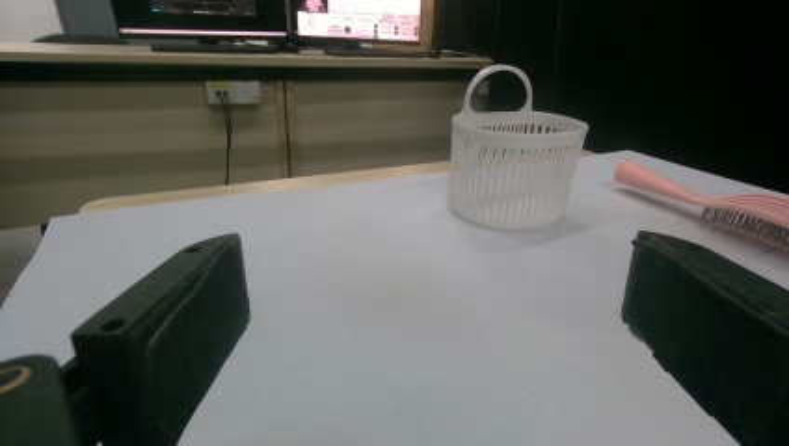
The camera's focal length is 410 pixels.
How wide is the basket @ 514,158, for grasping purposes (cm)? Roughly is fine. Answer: approx. 12 centimeters
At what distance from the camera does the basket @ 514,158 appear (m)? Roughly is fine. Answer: approx. 0.35 meters
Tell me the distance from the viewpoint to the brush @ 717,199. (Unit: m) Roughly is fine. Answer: approx. 0.41 meters
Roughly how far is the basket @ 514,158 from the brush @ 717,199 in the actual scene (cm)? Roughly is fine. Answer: approx. 24 centimeters
